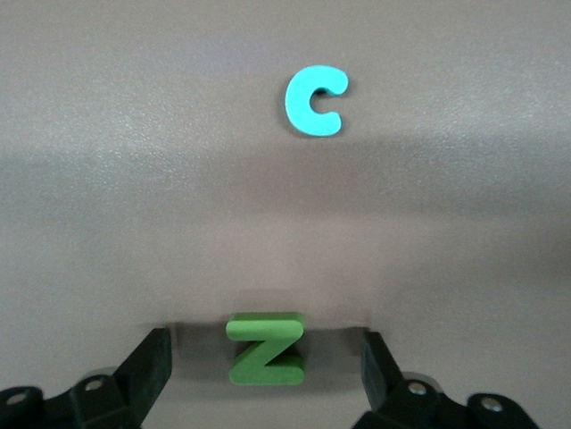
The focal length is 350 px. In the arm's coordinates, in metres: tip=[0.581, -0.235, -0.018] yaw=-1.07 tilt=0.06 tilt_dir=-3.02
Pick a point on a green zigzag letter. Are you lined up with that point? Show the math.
Green zigzag letter: pixel (260, 366)
Going straight down, the gripper lands at: (266, 349)
Gap right in the image ≈ 0.000 m
Gap up in the image ≈ 0.004 m
Image right, in the arm's axes = (cos(yaw), sin(yaw)) = (cos(-1.07), sin(-1.07)) = (0.480, -0.877)
Image up, in the arm's axes = (-sin(yaw), cos(yaw)) = (0.877, 0.480)
Move = gap right · image right + gap up · image up = 0.000 · (0.480, -0.877) + 0.004 · (0.877, 0.480) = (0.004, 0.002) m
Goal = tip + move = (0.581, -0.235) + (0.004, 0.002) = (0.585, -0.233) m
Length of the move = √(0.004² + 0.002²) = 0.004 m
Lined up (within 0.02 m)? 0.004 < 0.02, so yes
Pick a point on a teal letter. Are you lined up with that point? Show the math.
Teal letter: pixel (330, 79)
Going straight down, the gripper lands at: (266, 349)
Gap right in the image ≈ 0.029 m
Gap up in the image ≈ 0.117 m
Image right, in the arm's axes = (cos(yaw), sin(yaw)) = (cos(-1.07), sin(-1.07)) = (0.480, -0.877)
Image up, in the arm's axes = (-sin(yaw), cos(yaw)) = (0.877, 0.480)
Move = gap right · image right + gap up · image up = 0.029 · (0.480, -0.877) + 0.117 · (0.877, 0.480) = (0.117, 0.031) m
Goal = tip + move = (0.581, -0.235) + (0.117, 0.031) = (0.698, -0.204) m
Length of the move = √(0.117² + 0.031²) = 0.121 m
Lined up (within 0.02 m)? 0.121 ≥ 0.02, so no
